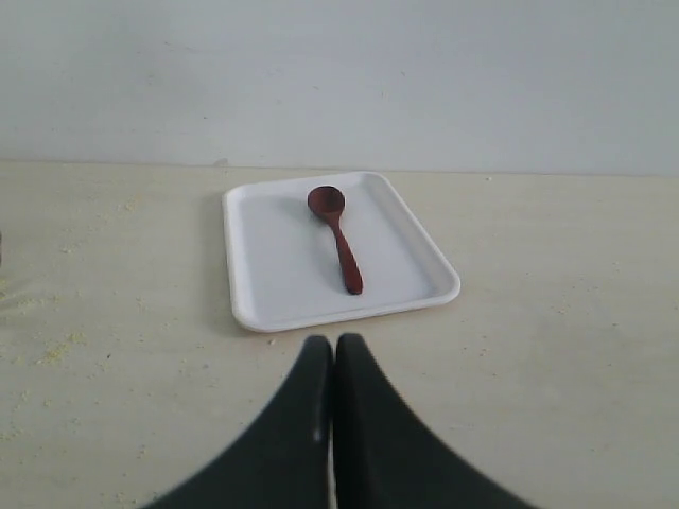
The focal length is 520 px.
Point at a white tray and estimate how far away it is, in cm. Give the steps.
Location: (283, 265)
Edge pixels: (228, 262), (428, 235)
Apparent span = √((428 − 228)² + (262 − 235)²) = 202 px
True span ≈ 19.7 cm
Distance from the camera = focal length × true span ÷ apparent span = 520 × 19.7 ÷ 202 = 50.7 cm
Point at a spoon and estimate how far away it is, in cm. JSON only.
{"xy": [324, 200], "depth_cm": 57.3}
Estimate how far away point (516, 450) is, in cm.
32.4
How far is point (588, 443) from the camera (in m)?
0.327
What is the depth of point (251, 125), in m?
0.654
